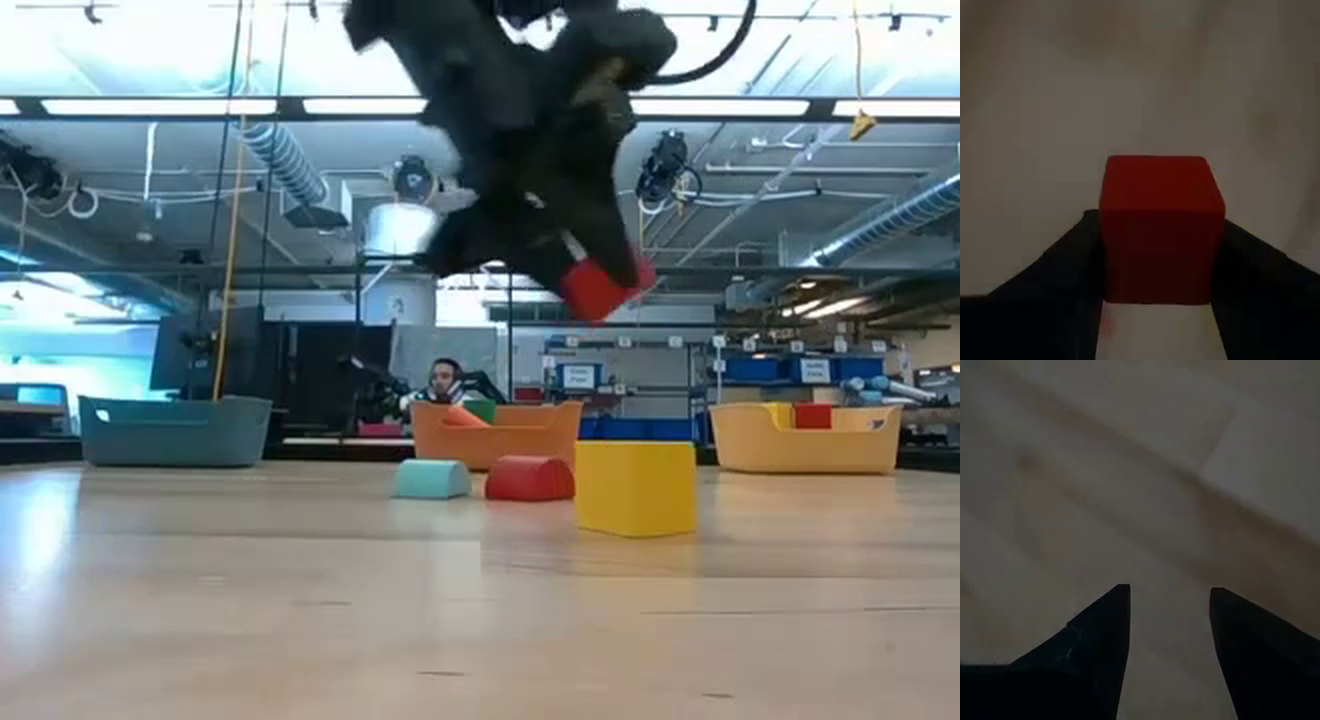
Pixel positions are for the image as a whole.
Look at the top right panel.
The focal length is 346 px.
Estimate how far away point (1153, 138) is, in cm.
22.5
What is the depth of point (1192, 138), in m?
0.234
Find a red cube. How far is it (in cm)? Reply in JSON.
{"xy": [1162, 228], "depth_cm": 8.3}
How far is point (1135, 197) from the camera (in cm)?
8.6
